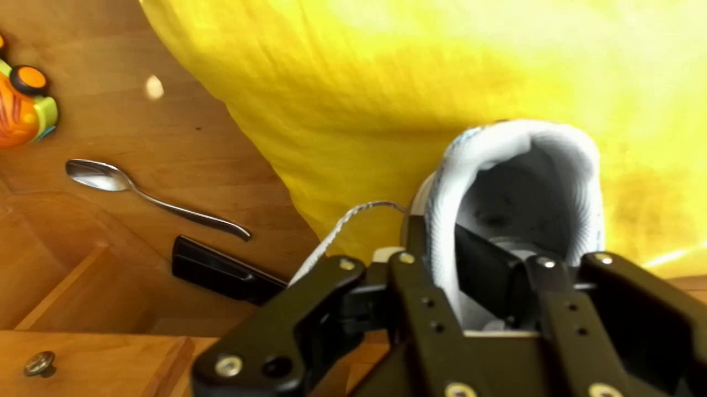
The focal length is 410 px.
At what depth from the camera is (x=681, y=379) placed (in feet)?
0.300

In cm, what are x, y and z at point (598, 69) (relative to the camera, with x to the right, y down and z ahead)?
(11.3, -6.1, 18.9)

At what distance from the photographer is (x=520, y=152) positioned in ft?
0.482

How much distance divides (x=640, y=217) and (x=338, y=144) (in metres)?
0.187

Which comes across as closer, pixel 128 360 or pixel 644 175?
pixel 644 175

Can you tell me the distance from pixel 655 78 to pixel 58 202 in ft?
1.916

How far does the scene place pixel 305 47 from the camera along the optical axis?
207 millimetres

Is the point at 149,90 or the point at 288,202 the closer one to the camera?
the point at 149,90

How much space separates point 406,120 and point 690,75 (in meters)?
0.135

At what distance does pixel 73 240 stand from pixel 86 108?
206 mm

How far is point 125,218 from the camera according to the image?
0.489 metres

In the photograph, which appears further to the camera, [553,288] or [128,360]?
[128,360]

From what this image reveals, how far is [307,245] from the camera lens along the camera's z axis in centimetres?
47.2

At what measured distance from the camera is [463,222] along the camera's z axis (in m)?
0.181

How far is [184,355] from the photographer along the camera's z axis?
335mm

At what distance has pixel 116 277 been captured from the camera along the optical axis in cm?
51.2

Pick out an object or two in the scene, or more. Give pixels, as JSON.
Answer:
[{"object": "loose lace", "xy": [332, 237]}]

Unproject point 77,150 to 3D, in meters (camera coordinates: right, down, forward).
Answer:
(-0.304, -0.054, 0.442)
